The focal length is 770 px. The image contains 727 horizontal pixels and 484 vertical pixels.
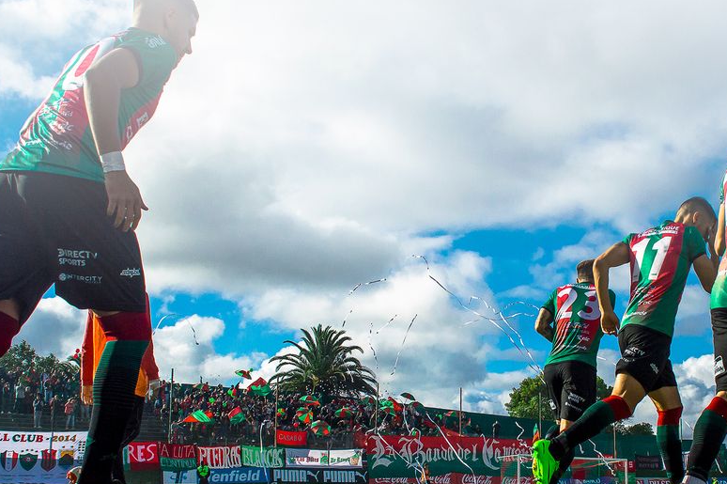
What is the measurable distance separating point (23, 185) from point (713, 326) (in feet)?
13.6

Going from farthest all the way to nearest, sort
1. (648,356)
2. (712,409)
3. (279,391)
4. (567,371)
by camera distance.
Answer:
(279,391)
(567,371)
(648,356)
(712,409)

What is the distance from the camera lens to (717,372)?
15.9 feet

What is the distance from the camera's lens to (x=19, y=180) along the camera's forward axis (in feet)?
11.4

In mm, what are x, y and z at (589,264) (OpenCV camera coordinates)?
(2164, 218, 7222)

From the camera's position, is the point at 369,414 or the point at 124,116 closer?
the point at 124,116

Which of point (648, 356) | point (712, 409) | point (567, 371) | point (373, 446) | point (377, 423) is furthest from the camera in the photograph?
point (377, 423)

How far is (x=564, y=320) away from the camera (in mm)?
7945

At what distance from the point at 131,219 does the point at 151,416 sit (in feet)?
96.1

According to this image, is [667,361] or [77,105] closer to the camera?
[77,105]

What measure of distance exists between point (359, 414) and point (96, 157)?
33.9 m

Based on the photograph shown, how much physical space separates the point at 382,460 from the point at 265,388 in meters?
9.11

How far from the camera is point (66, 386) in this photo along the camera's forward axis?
30.2 m

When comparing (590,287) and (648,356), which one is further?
(590,287)

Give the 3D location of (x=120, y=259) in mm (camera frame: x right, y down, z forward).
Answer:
(-1086, 85, 3544)

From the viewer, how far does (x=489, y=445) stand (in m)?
29.9

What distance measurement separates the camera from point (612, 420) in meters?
5.55

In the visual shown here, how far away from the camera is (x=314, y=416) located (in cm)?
3506

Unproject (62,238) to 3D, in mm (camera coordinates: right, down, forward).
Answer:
(-1291, -11, 3421)

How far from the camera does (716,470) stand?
108ft

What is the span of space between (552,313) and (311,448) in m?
20.4

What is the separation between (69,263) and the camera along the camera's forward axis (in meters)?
3.43

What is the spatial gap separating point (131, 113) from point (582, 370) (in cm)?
547
